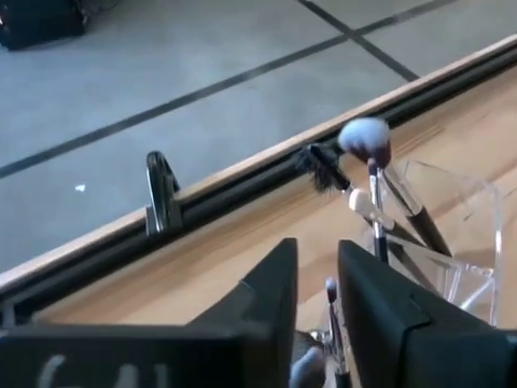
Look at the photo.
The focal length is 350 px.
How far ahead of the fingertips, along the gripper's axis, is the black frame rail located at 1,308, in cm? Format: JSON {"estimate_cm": 9.1}
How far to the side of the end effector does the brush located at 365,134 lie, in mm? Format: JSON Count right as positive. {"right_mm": 25}
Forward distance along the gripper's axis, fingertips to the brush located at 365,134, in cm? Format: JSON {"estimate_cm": 7.2}
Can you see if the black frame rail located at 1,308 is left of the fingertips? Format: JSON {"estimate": true}
